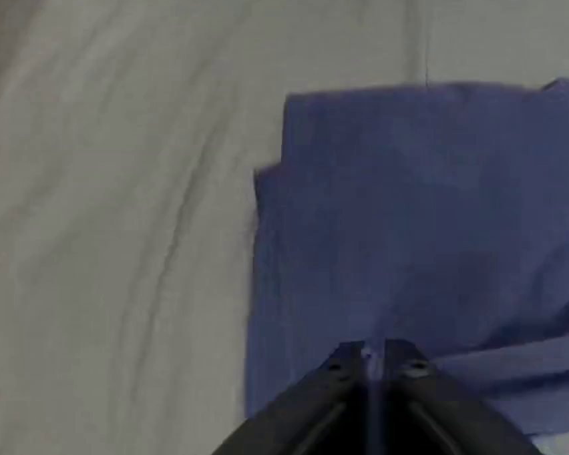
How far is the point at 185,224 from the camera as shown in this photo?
0.17 meters

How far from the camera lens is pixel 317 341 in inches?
5.74

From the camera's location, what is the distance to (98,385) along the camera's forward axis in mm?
157

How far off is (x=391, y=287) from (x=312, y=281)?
0.106ft

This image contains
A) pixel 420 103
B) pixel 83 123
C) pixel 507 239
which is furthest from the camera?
pixel 83 123

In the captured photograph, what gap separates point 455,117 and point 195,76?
0.473 ft

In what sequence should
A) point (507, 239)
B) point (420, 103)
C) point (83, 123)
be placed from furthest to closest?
point (83, 123) → point (420, 103) → point (507, 239)

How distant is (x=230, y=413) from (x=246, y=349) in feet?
0.09

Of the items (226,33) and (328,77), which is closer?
(328,77)

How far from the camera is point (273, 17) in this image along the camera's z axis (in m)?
0.21

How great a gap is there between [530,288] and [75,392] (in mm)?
210

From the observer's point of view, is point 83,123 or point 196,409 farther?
point 83,123

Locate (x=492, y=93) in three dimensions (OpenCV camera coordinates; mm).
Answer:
(103, -68, 162)

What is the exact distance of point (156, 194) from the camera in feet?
0.60

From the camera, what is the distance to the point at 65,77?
0.766 ft

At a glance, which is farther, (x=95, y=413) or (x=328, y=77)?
(x=328, y=77)

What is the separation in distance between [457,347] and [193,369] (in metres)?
0.11

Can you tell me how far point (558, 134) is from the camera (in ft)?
0.49

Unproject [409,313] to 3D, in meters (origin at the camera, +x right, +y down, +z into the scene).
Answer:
(0.048, 0.035, 0.143)

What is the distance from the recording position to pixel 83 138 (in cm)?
20.8

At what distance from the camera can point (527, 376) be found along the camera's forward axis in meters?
0.12

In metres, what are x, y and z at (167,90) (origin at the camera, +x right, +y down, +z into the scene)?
(-0.070, -0.076, 0.206)

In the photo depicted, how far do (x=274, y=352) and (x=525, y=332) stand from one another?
0.10 m
